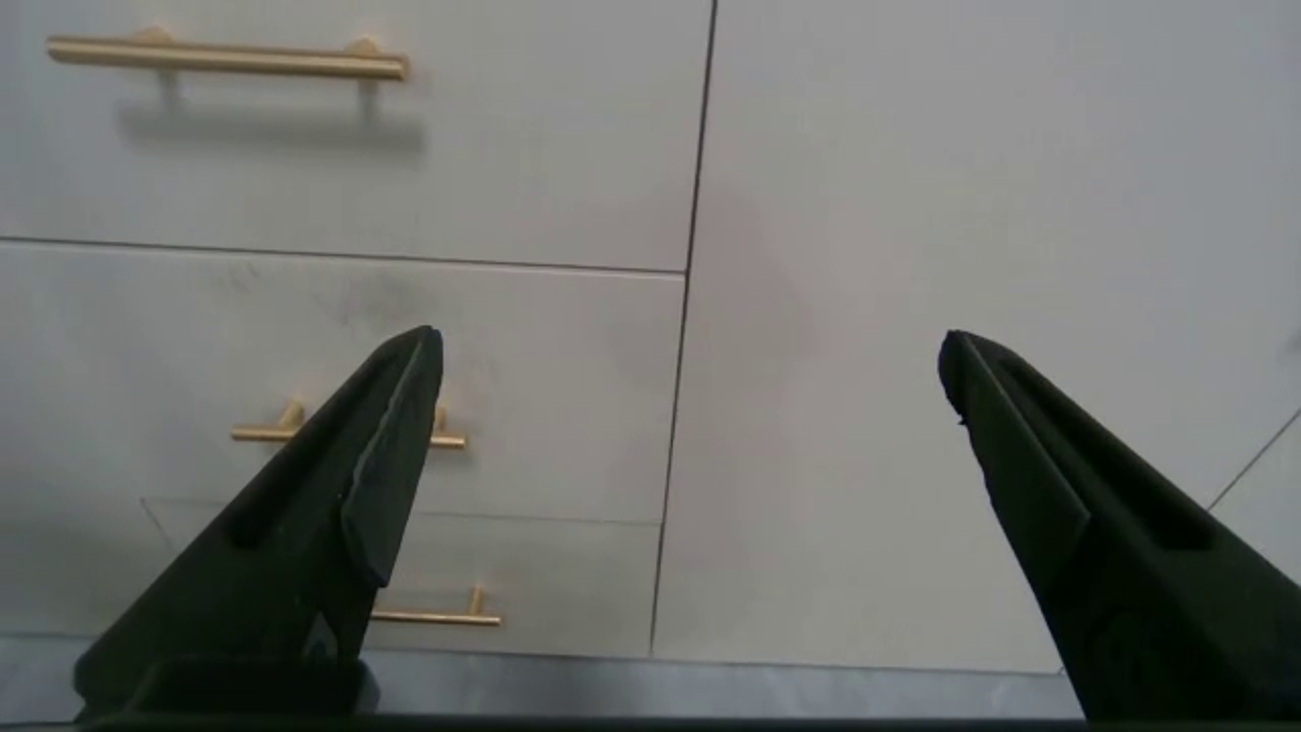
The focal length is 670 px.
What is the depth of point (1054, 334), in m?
0.367
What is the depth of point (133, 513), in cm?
49.5
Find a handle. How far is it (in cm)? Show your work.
Position in the image: (147, 49)
Edge pixels: (47, 42), (406, 62)
Apparent size = sqrt((406 - 47)^2 + (62 - 42)^2) = 360 px
Actual size: about 13.4 cm
Distance = focal length * actual size / apparent size = 670 * 13.4 / 360 = 24.9 cm
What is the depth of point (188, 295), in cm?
35.8
